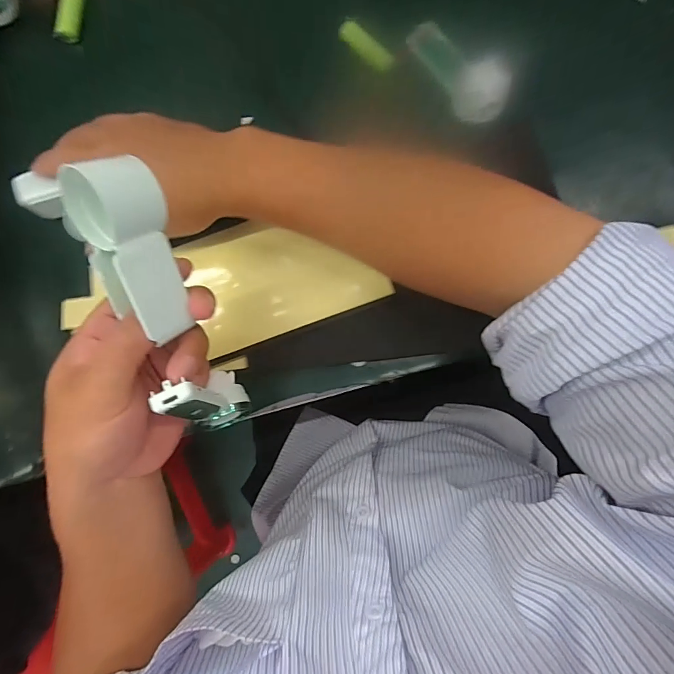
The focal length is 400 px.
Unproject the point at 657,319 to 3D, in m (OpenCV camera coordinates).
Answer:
(0.142, -0.008, 0.179)

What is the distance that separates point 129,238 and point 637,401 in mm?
260

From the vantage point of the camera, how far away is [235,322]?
336 mm

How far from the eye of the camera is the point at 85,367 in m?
0.21

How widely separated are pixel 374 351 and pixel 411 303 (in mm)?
54

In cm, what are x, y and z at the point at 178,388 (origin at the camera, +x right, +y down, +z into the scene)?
(-8.6, 2.8, 21.4)

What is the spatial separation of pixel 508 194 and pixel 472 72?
0.15 m

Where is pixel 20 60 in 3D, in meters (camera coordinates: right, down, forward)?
(-0.285, -0.249, 0.364)

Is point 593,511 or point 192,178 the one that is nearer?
point 593,511

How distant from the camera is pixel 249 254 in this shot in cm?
33.5

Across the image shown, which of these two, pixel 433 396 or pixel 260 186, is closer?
pixel 260 186

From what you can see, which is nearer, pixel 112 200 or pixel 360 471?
pixel 112 200

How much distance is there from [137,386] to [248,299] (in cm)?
13.8

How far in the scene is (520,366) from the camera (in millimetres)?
220

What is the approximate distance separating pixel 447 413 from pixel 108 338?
1.260ft

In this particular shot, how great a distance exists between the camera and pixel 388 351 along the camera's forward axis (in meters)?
0.36

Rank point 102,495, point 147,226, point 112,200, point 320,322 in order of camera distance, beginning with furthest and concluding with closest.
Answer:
point 320,322 > point 102,495 > point 147,226 > point 112,200

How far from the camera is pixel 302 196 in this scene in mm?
263

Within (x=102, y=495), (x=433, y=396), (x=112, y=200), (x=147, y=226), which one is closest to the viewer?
(x=112, y=200)

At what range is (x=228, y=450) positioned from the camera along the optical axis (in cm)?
103.6

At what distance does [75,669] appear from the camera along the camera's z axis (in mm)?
263

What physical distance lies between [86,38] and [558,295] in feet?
1.49

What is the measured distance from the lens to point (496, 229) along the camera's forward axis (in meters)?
0.24
